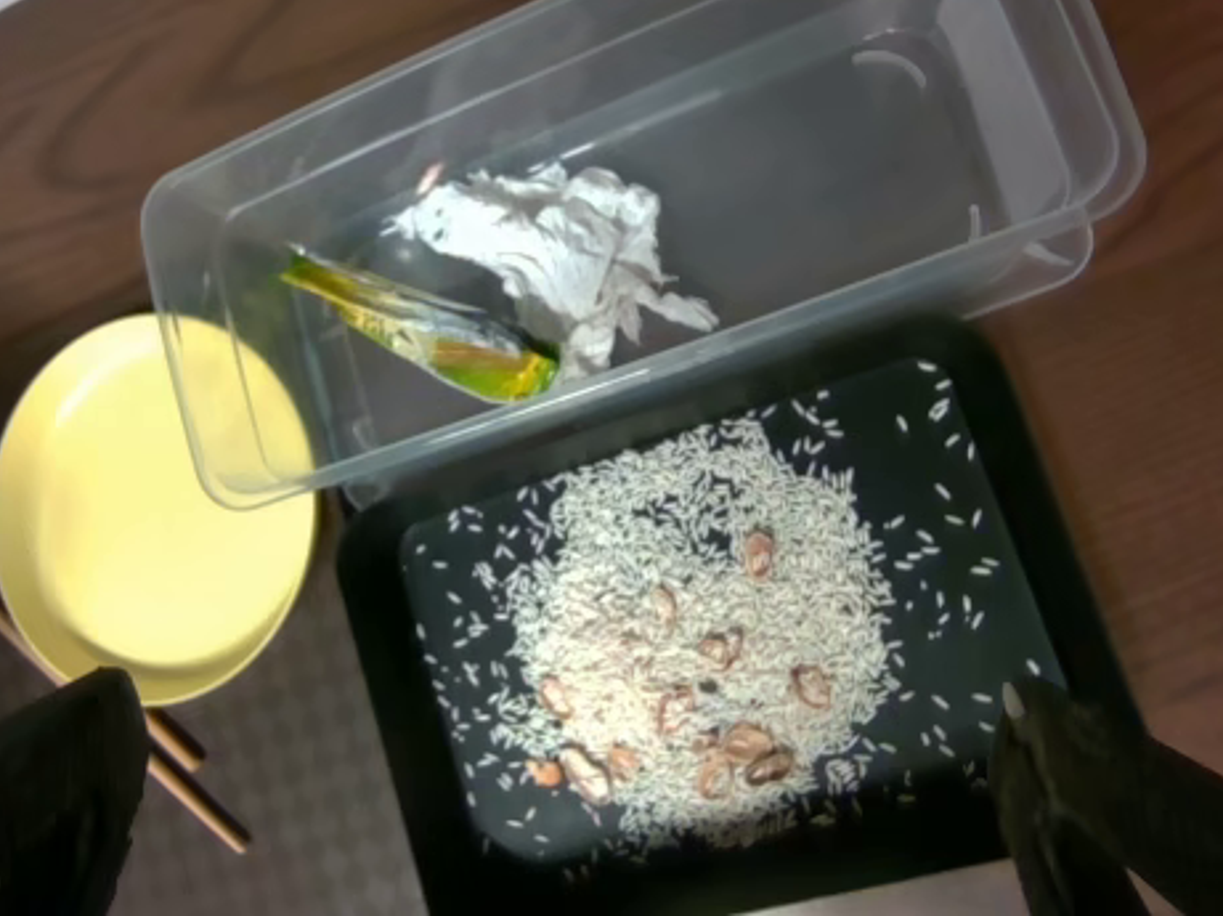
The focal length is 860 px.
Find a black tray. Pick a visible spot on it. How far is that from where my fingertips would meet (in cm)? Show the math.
Where the fingertips would meet: at (555, 751), depth: about 9.5 cm
Black tray: at (879, 375), depth: about 34.7 cm
Ahead = object depth - fingertip depth = 34.7 - 9.5 = 25.2 cm
Right of the fingertips: about 13.0 cm
Down from the fingertips: about -5.9 cm
Distance = sqrt(ahead^2 + right^2 + down^2) = sqrt(25.2^2 + 13.0^2 + (-5.9)^2) = 29.0 cm
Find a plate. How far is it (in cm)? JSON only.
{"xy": [149, 574], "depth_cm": 42.7}
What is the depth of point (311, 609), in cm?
40.4
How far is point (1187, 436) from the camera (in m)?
0.319
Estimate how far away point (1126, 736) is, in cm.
7.8
